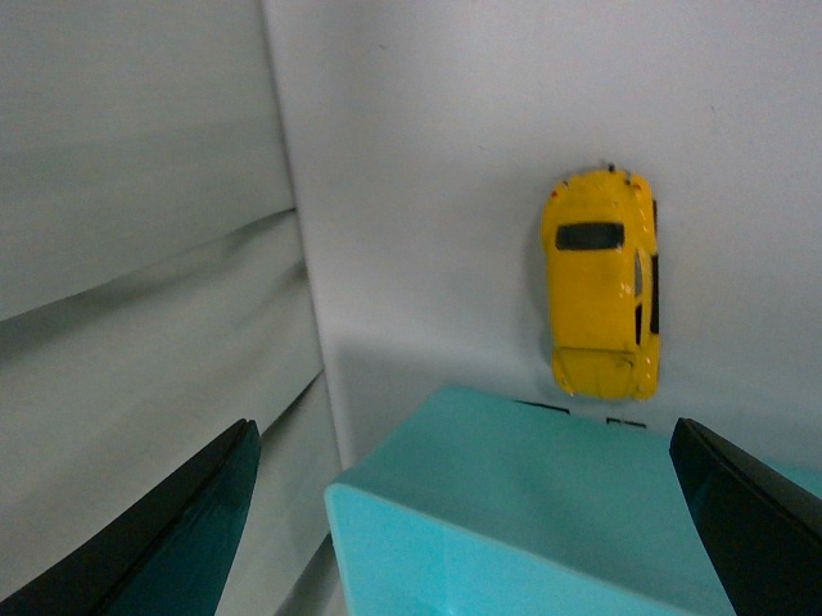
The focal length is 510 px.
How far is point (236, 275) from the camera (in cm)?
26.4
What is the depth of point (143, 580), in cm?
6.4
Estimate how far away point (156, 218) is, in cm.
20.7
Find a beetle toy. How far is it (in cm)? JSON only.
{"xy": [601, 285], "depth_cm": 20.3}
